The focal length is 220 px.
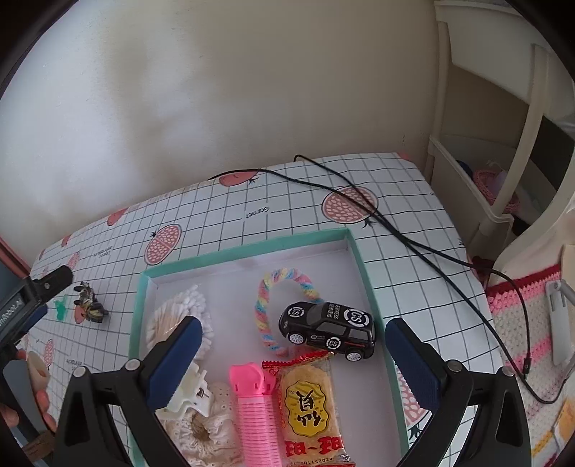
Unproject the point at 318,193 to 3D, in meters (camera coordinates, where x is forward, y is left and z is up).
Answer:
(0.274, -0.036, 0.074)

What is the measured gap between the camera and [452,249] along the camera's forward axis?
194 mm

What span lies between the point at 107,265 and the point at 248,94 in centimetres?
37.0

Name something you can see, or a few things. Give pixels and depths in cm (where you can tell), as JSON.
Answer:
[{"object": "pink hair roller", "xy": [255, 413], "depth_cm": 11.9}, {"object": "yellow snack packet", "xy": [311, 406], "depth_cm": 12.1}, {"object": "cream lacy scrunchie", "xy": [205, 435]}, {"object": "black toy car", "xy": [329, 331], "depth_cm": 14.1}, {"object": "black cable", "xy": [413, 244]}]

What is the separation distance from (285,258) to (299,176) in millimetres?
141

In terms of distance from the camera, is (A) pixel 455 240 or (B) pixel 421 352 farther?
(A) pixel 455 240

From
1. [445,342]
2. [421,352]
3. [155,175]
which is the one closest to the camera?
[421,352]

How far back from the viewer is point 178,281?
8.97 inches

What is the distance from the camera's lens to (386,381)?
13.9 cm

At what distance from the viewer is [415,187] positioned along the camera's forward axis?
0.833ft

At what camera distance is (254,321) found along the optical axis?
0.190m

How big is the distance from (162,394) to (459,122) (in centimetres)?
51.3

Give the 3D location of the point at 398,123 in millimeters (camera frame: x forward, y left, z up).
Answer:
(318, -196, 235)

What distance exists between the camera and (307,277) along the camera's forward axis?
0.618 ft

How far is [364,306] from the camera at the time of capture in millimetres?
176

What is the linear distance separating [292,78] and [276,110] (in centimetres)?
6.3

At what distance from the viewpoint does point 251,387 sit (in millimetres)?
131

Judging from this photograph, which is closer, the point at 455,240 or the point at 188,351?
the point at 188,351
